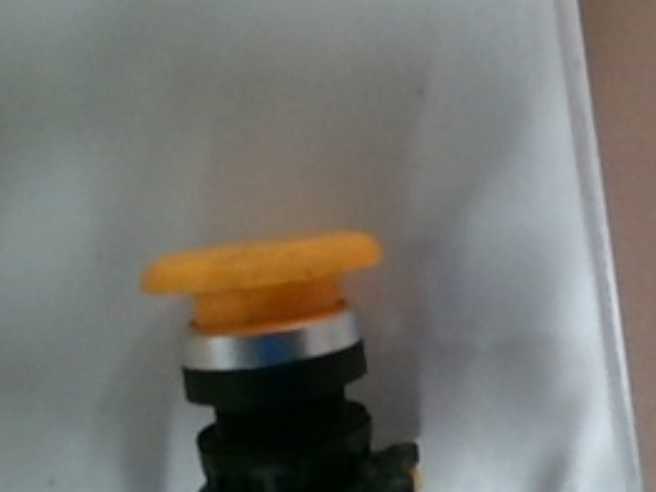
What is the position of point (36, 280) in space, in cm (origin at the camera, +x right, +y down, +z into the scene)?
(-5.8, 0.7, 20.5)

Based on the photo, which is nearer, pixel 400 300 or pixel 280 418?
pixel 280 418

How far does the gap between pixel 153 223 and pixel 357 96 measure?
0.158 feet

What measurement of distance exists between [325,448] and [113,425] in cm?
5.7

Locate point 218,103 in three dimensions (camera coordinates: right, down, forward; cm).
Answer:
(-2.1, -2.9, 19.8)

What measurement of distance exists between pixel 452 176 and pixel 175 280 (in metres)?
0.058

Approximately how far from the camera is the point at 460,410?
193mm

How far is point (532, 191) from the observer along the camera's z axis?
0.190 meters

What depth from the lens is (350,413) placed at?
6.77 inches

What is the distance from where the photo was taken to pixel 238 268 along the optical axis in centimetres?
16.9

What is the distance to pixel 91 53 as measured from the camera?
20.2 centimetres

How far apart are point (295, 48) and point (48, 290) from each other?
7.0cm

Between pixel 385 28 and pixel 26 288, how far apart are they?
0.293 feet

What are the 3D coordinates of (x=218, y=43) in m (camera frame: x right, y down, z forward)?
(-0.021, -0.041, 0.198)

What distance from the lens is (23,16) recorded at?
0.204 m

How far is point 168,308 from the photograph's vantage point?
19.9cm

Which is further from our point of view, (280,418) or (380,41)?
(380,41)

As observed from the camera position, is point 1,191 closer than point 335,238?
No

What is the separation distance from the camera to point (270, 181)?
0.197 m

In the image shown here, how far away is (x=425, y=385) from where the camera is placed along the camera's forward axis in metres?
0.194
